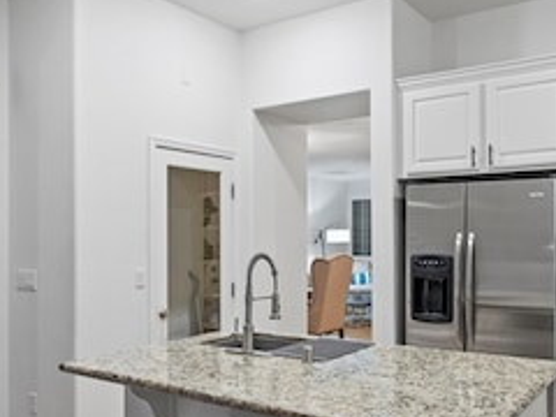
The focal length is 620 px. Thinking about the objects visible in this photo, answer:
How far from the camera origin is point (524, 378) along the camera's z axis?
6.44 feet

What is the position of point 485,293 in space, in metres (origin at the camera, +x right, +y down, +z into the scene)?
(1.19, 0.48, 3.42)

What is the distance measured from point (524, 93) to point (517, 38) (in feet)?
2.68

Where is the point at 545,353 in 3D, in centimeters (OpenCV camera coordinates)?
(144, 78, 321)

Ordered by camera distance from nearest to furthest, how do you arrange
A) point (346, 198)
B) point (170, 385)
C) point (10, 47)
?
point (170, 385), point (10, 47), point (346, 198)

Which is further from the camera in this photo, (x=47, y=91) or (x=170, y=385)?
(x=47, y=91)

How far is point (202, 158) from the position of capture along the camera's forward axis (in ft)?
14.2

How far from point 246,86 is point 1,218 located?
1911 mm

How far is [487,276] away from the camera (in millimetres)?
3423

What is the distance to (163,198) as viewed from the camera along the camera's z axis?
4061 millimetres

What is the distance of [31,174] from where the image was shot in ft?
12.4

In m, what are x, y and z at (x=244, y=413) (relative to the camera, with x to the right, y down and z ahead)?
(-0.11, 0.72, 2.15)

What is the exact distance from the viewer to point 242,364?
2.23m

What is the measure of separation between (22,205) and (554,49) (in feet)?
11.5

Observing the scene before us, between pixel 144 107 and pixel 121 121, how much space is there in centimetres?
21

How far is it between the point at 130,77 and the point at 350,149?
5.32 meters

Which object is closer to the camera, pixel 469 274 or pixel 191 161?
pixel 469 274

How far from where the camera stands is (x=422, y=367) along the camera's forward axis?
215cm

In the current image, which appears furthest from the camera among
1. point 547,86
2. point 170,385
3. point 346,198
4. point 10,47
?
point 346,198

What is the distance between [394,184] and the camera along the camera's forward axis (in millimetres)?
3899

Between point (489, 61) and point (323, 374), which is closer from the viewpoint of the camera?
point (323, 374)

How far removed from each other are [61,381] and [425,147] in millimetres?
2549

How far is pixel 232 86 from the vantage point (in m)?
4.60
